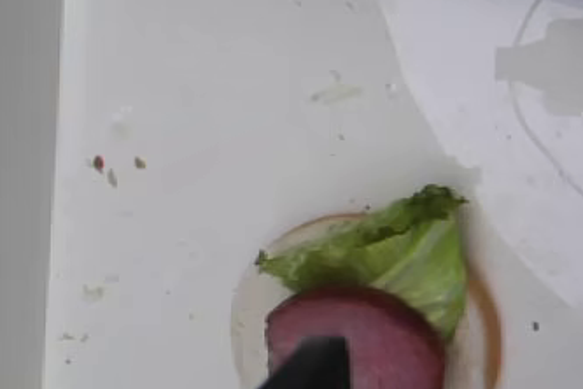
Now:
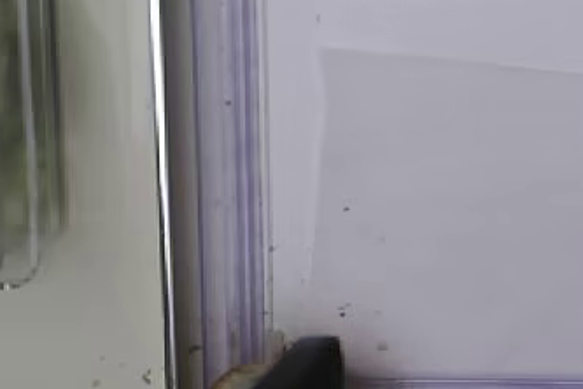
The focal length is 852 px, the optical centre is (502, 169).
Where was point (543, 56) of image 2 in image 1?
out of view
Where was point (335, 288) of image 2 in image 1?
out of view
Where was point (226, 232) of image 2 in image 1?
out of view
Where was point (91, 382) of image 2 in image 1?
out of view
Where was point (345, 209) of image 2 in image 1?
out of view
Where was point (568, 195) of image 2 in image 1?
out of view
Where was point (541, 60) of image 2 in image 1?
out of view
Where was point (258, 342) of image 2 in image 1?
out of view
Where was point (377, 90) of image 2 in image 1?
out of view
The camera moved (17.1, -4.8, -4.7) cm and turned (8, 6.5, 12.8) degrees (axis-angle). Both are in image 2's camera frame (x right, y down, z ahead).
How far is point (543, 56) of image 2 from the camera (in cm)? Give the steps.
Match in image 1: out of view, so can't triangulate
Depth by eye ≈ 30.6 cm
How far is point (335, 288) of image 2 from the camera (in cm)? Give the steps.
Match in image 1: out of view, so can't triangulate
Depth by eye ≈ 31.8 cm
